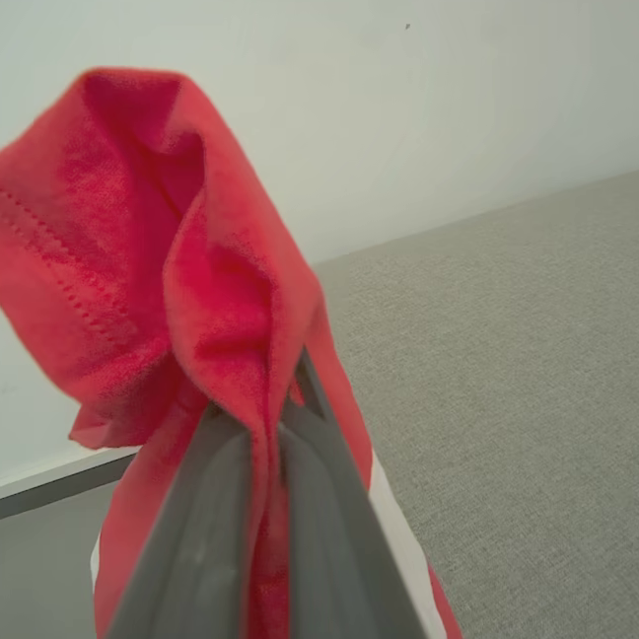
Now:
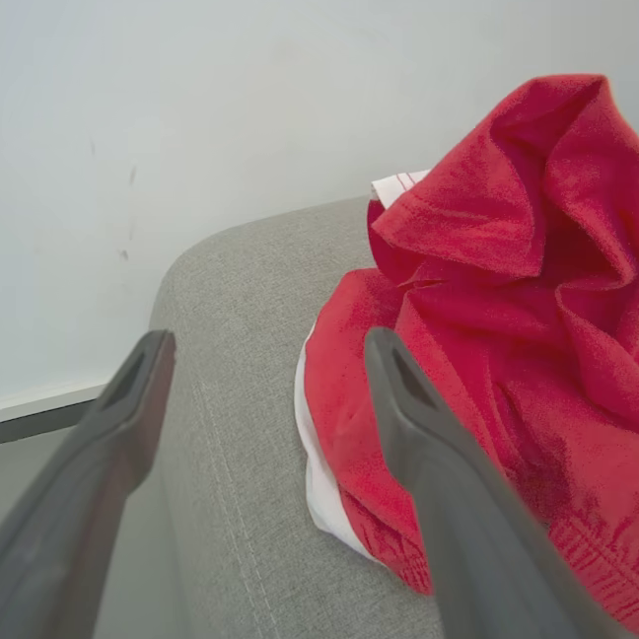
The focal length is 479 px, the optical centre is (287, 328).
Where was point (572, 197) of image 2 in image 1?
moved
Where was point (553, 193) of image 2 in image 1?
moved
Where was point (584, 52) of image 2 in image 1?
[521, 121]
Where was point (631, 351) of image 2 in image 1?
moved
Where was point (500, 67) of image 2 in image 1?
[447, 142]
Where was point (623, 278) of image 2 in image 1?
moved
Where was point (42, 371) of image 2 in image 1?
[51, 450]
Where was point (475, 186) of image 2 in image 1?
moved
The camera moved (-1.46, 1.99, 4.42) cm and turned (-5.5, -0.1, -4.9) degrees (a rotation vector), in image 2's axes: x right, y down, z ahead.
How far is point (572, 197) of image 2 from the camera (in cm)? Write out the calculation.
In image 1: it moved, so can't triangulate
Estimated depth ≈ 13.6 cm
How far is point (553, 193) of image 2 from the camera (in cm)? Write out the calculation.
In image 1: it moved, so can't triangulate
Estimated depth ≈ 13.8 cm
